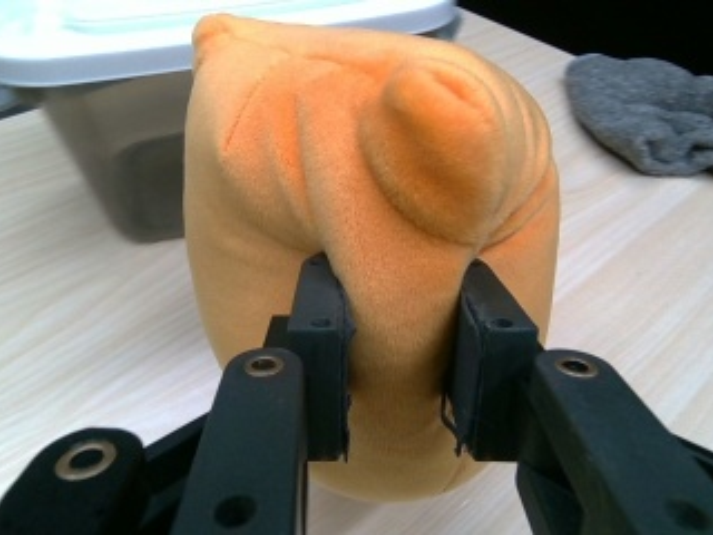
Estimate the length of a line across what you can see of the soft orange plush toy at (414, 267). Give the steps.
Real size ≈ 9.1 cm
Edges: (190, 249), (550, 278)
Size in pixels = sqrt((550 - 190)^2 + (278 - 249)^2) = 361 px
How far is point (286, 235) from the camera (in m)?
0.099
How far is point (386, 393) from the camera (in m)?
0.095
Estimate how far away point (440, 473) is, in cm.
11.4
